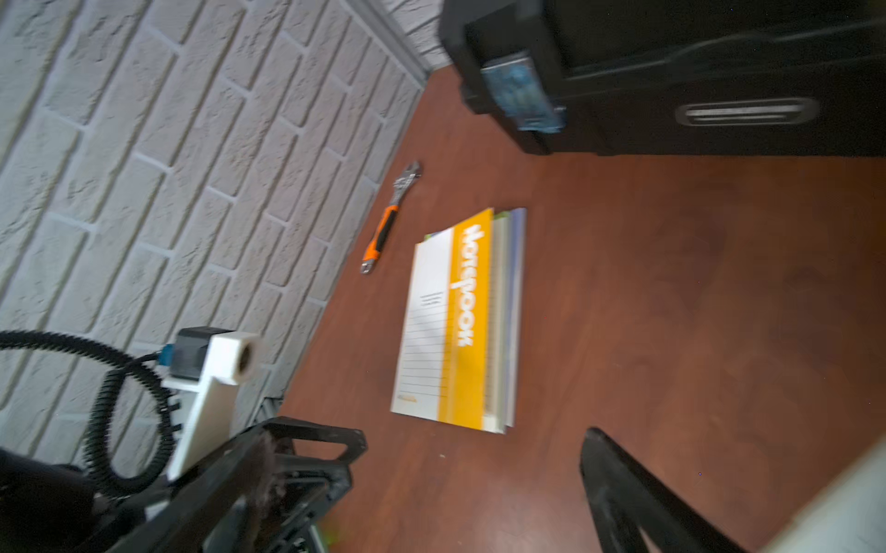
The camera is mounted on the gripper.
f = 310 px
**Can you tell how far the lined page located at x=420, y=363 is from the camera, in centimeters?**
about 36.8 centimeters

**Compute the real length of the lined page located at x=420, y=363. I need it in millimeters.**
about 214 millimeters

